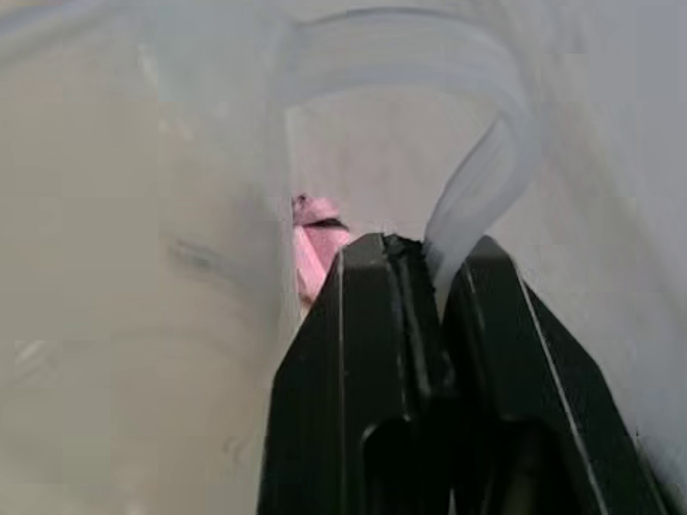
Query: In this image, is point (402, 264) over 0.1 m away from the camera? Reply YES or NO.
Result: NO
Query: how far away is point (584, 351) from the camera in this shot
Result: 0.065 m
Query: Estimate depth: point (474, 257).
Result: 0.071 m
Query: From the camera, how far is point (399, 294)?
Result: 0.068 m
